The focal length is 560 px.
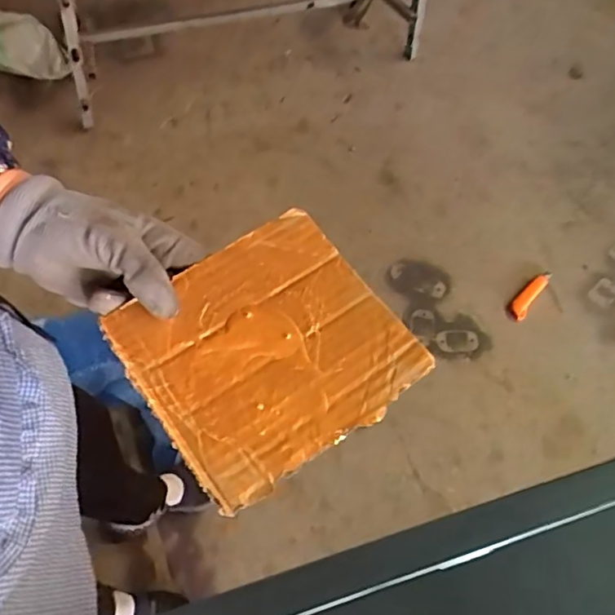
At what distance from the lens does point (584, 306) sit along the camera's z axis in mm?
1580

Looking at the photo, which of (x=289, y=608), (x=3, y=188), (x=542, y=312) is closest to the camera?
(x=3, y=188)

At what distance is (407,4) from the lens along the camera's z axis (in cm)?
201.3

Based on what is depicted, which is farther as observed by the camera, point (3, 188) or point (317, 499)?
point (317, 499)

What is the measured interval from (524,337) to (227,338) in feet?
4.36

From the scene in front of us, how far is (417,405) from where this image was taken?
1398mm

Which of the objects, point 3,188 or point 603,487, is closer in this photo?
point 3,188

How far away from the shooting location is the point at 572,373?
58.31 inches

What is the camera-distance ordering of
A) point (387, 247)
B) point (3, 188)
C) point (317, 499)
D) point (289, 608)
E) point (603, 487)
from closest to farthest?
point (3, 188) < point (289, 608) < point (603, 487) < point (317, 499) < point (387, 247)

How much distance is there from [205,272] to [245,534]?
96.3 cm

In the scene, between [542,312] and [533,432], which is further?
[542,312]

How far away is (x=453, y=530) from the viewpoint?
47.2 cm

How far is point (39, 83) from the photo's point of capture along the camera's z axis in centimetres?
202.5

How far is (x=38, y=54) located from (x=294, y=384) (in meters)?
2.10

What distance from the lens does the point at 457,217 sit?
65.37 inches

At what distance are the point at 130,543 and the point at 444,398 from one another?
2.613 feet

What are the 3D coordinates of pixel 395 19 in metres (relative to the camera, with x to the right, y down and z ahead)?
(0.337, -1.106, 2.171)

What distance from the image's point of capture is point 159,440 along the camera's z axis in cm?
122.7

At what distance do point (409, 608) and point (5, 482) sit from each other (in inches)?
12.87

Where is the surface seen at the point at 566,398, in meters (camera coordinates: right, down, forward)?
(0.670, 0.235, 1.460)

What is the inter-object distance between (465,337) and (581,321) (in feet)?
1.11

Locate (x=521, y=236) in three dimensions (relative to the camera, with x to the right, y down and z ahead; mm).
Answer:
(642, -212, 1693)

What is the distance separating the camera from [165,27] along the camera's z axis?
1904 millimetres
